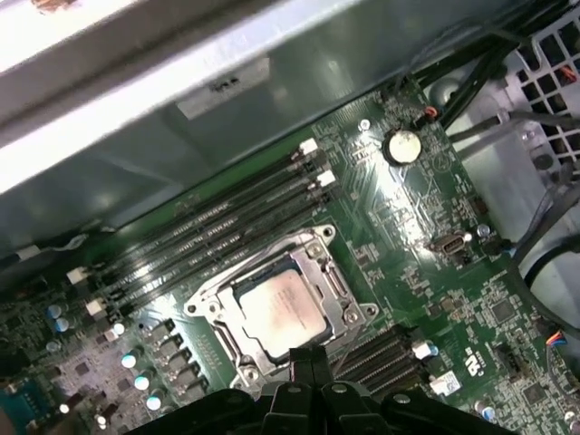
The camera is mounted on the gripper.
Between point (x=122, y=27) and point (x=511, y=365), which is nearer the lens?
[A] point (x=511, y=365) [B] point (x=122, y=27)
[B]
Can you estimate how far point (x=122, y=27) is from the cpu cover at (x=313, y=249)?
[A] 608mm [B] 393mm [C] 164mm [D] 254mm
[C]
Find the distance between the cpu cover at (x=313, y=249) and the camera.
[A] 215mm [B] 445mm
[A]
